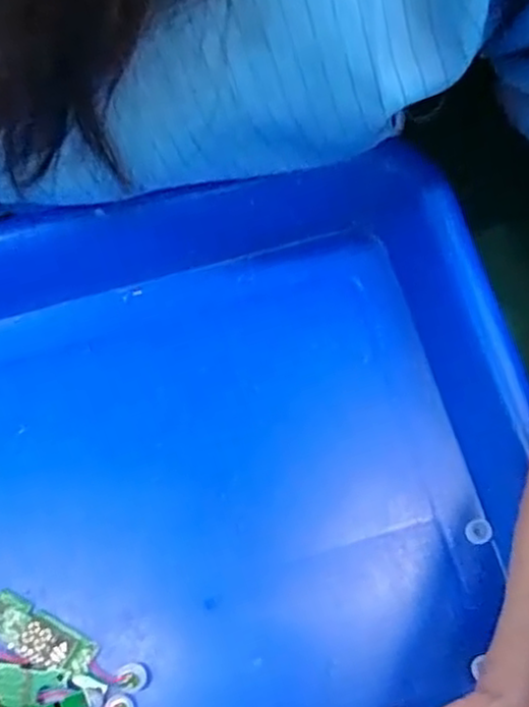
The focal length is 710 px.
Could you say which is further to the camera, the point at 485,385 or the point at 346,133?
the point at 485,385

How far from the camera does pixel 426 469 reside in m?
0.221

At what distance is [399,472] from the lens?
0.741 feet

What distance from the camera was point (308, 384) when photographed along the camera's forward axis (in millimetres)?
243

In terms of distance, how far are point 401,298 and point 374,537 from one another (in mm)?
77

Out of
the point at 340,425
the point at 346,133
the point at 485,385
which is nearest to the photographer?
the point at 346,133

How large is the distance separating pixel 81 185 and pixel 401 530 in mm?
140

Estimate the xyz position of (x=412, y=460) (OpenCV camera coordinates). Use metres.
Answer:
(0.048, 0.035, 0.224)

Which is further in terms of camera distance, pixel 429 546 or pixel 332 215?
pixel 332 215

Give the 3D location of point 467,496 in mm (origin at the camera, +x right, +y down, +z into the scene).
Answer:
(63, 44, 215)

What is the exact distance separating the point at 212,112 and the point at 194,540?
0.437ft

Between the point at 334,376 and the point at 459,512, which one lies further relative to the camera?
the point at 334,376

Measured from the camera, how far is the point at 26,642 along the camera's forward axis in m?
0.199

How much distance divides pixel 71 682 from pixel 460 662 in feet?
0.370

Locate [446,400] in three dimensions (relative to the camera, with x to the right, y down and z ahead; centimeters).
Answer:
(5.7, 1.5, 22.1)

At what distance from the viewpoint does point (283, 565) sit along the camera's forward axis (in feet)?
0.760

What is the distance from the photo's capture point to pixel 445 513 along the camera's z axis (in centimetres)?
21.6

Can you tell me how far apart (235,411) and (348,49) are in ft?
0.397

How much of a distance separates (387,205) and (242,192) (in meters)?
0.051

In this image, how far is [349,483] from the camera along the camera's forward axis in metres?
0.233

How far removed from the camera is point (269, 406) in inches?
9.69

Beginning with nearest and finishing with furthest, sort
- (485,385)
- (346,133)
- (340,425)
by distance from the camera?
(346,133), (485,385), (340,425)

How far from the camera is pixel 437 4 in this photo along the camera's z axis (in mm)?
167
